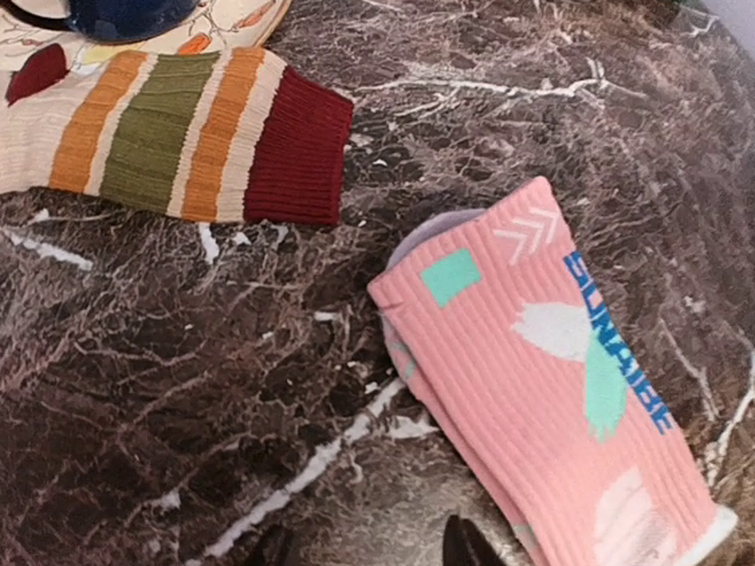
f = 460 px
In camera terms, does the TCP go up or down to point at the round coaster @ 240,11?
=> Up
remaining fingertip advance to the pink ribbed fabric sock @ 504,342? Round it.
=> Around 0.09 meters
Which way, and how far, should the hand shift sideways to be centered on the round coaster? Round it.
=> Left 0.07 meters
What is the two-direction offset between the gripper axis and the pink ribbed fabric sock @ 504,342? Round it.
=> Right 0.05 meters; up 0.00 meters
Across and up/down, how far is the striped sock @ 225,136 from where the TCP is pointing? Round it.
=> Left 0.06 meters; up 0.07 meters
